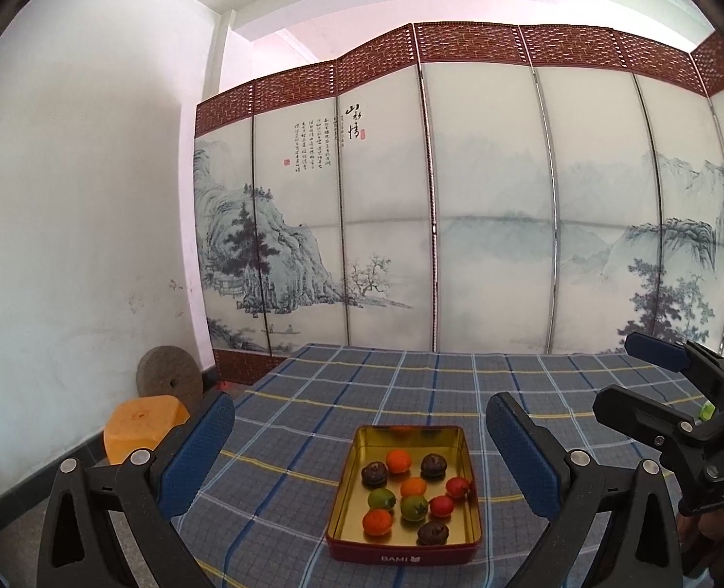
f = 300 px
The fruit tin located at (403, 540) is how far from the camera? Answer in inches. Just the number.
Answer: 10.8
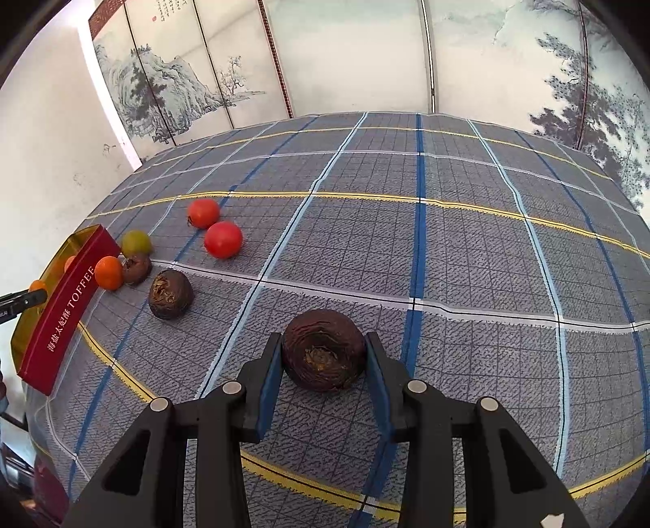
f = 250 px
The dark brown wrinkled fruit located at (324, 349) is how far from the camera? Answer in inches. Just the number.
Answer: 4.1
